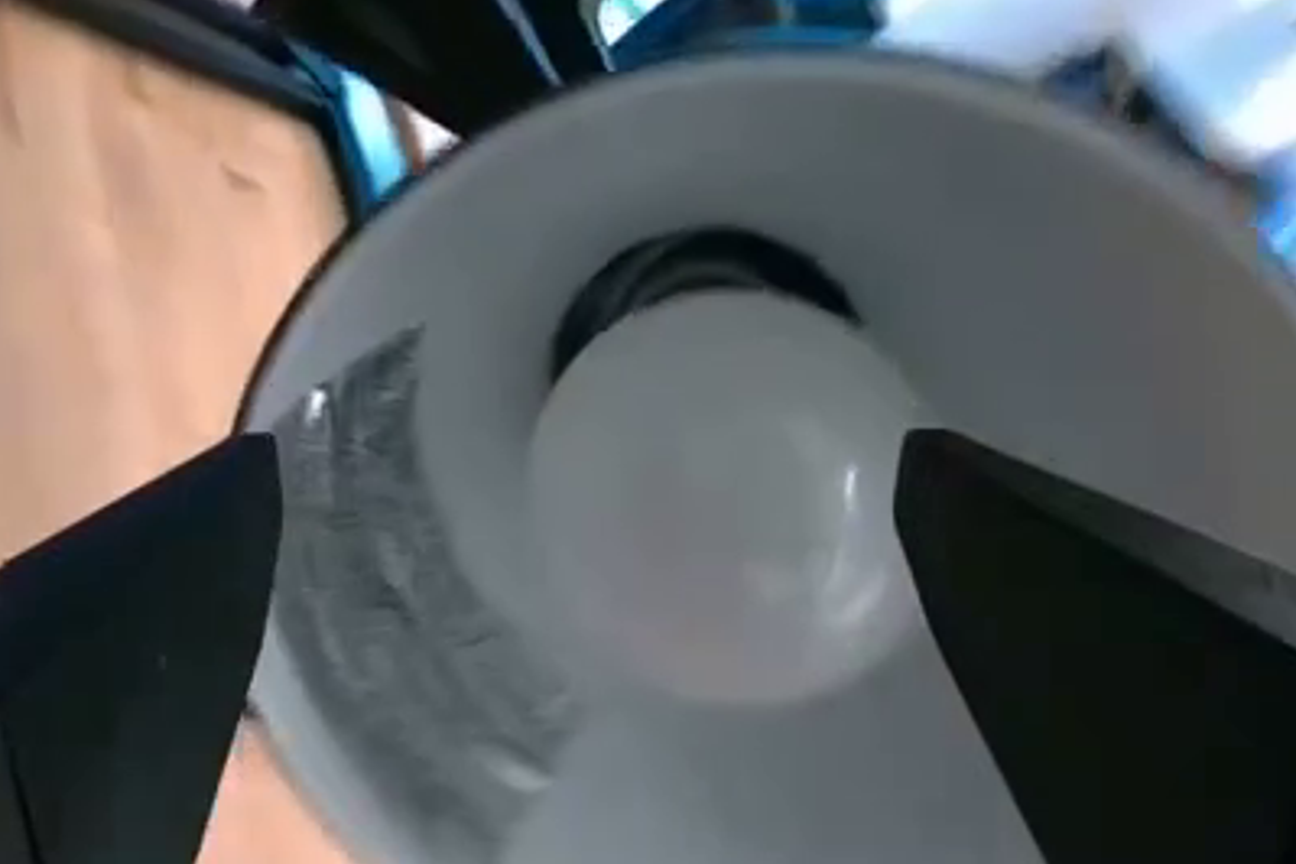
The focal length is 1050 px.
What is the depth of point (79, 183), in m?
0.545
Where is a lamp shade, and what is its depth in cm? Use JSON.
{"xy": [602, 677], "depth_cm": 17.5}
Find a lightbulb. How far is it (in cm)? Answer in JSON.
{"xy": [719, 501], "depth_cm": 17.2}
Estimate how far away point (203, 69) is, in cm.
68.5
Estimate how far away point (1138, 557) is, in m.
0.073
